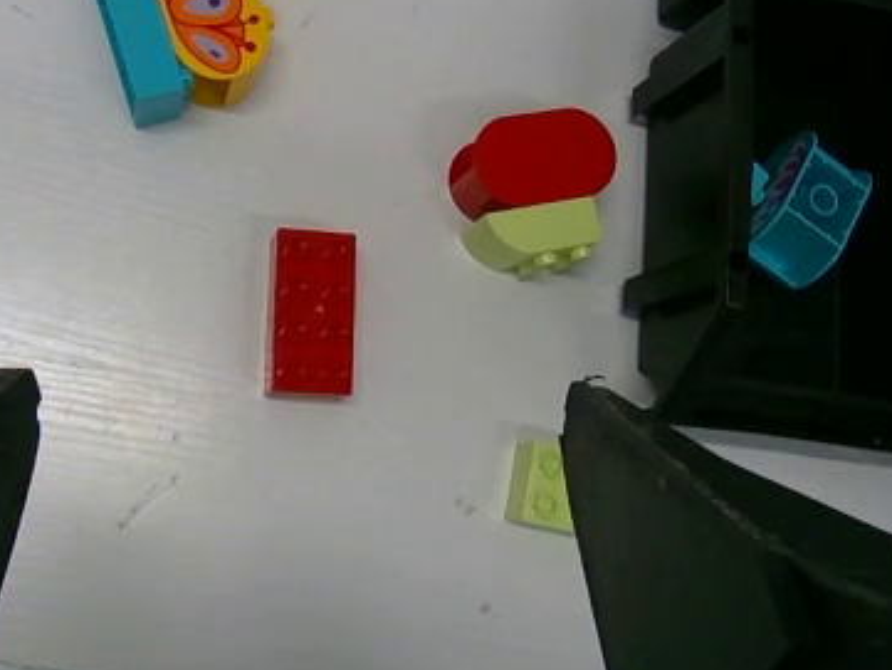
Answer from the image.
The gripper lines up with the lime plate near (542, 485) by moving to the right.
The horizontal direction the lime plate near (542, 485) must move in the image to reach the flat red brick near (312, 310) is left.
